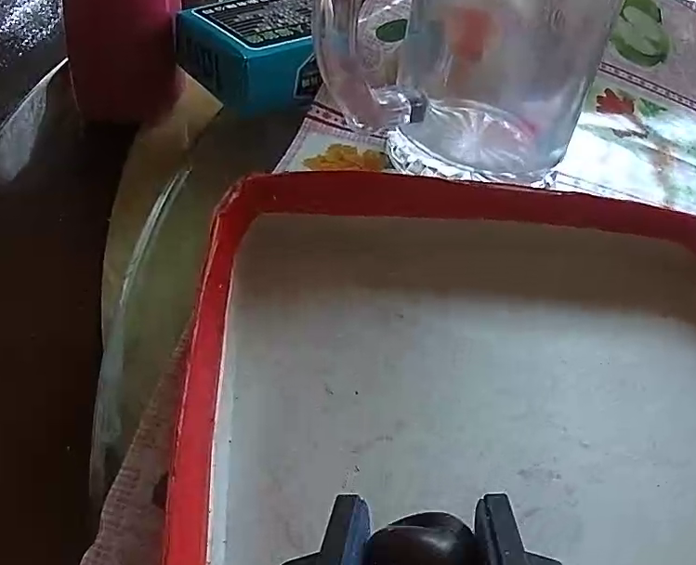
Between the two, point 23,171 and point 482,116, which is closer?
point 482,116

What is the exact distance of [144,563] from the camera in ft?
0.419

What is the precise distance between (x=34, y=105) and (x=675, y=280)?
39.4cm

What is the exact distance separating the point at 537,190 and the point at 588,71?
2.48 inches

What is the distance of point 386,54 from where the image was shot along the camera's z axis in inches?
9.83

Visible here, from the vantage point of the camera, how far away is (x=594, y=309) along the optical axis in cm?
19.3

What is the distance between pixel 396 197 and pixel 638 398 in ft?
0.350

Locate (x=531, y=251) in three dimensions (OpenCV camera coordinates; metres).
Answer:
(0.066, -0.012, 0.200)

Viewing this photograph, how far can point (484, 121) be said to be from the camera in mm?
211

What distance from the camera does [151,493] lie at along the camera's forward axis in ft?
0.463

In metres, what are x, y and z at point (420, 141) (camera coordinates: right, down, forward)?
(0.028, -0.057, 0.224)

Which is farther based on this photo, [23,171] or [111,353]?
[23,171]

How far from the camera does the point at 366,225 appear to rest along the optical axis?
0.197 m

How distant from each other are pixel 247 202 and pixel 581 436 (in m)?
0.129

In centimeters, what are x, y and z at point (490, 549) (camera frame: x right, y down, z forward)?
(2.5, 4.8, 9.3)

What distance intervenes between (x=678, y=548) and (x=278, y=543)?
11.6cm

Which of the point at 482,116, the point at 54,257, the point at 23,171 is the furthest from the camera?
the point at 23,171

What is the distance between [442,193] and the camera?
194mm

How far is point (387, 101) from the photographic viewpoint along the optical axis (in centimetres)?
20.6

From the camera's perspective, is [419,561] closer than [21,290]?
Yes

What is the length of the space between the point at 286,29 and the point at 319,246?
0.137 m

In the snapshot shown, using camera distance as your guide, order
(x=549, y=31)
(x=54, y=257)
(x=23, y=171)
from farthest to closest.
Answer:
(x=23, y=171)
(x=54, y=257)
(x=549, y=31)

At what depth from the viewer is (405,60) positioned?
0.705 feet
